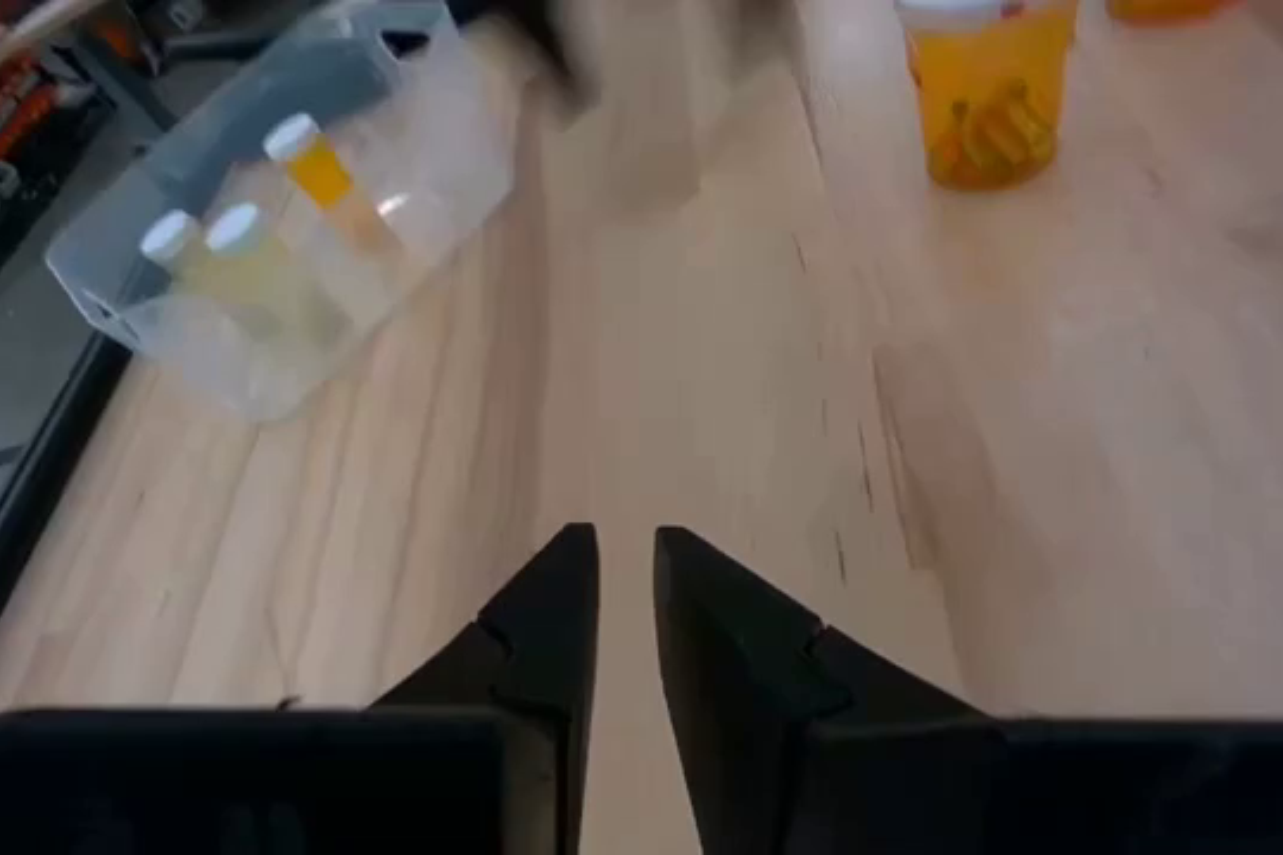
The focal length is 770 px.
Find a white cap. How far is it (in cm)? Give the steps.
Position in the image: (174, 229)
Opposite edges: (147, 255), (191, 216)
Span in the image = √((191 − 147)² + (255 − 216)²) = 59 px
Physical span ≈ 2.7 cm
Distance = focal length × physical span / span in the image = 770 × 2.7 / 59 = 35.2 cm
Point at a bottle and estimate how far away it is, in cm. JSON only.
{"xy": [295, 146], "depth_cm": 35.4}
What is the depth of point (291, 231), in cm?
45.2
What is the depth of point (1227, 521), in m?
0.17
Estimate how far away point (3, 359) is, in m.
2.90
